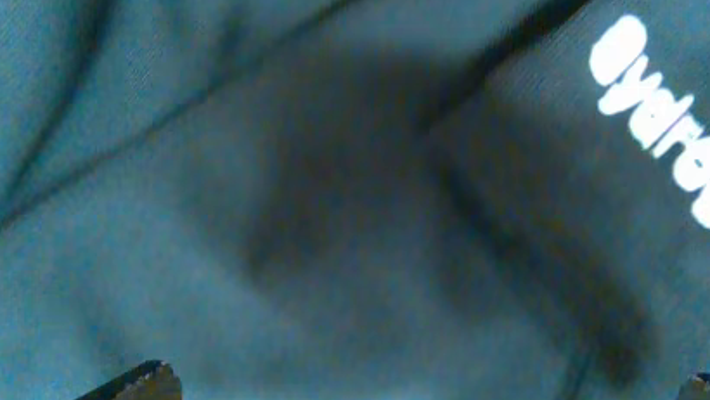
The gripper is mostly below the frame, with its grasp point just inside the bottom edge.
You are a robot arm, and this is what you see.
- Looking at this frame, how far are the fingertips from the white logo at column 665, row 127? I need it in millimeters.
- About 73 millimeters.
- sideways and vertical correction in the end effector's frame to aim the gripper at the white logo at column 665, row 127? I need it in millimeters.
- Right: 50 millimeters / up: 33 millimeters.
